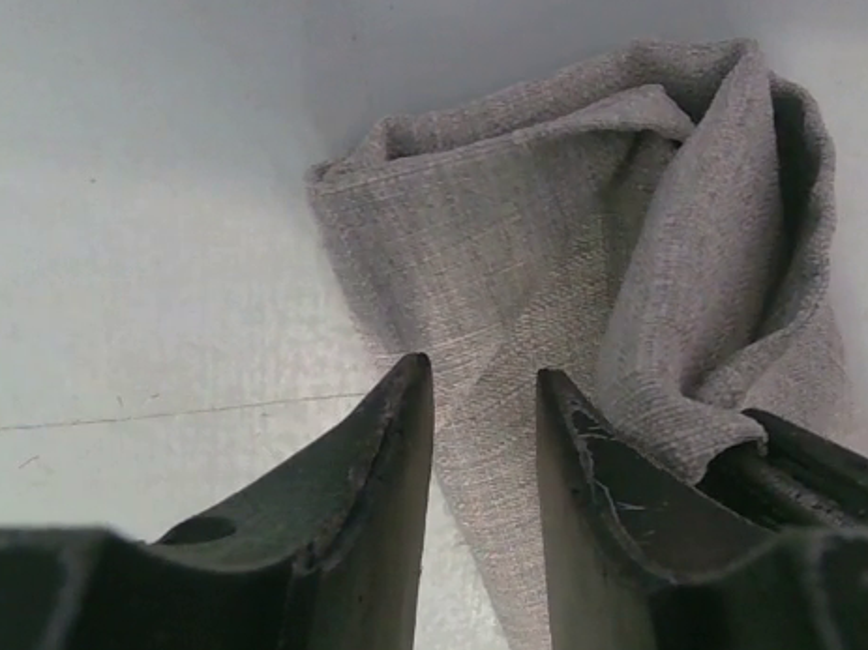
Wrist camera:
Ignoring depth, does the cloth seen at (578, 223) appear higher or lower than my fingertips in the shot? Higher
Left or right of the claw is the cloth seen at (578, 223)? Right
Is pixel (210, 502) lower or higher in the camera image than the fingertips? Lower
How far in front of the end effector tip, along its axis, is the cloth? 27 mm
